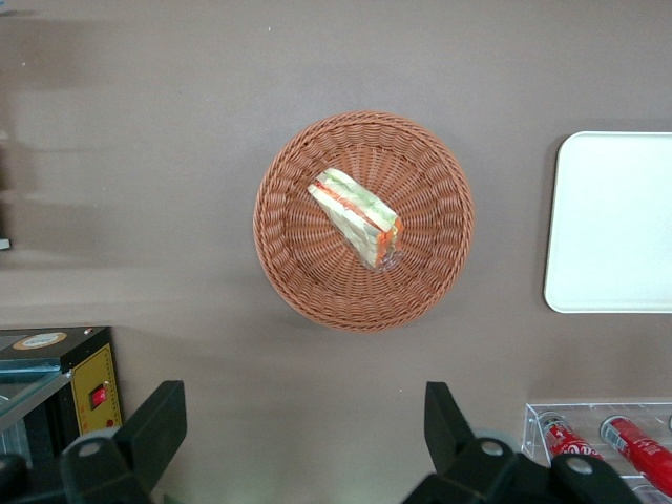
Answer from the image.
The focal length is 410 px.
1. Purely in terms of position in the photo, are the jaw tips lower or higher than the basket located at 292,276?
In the photo, the jaw tips appear lower than the basket located at 292,276.
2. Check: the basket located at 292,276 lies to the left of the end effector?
yep
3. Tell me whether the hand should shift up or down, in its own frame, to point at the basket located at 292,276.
The gripper should go down.
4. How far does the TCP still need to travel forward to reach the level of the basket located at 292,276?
0.409 metres ahead.
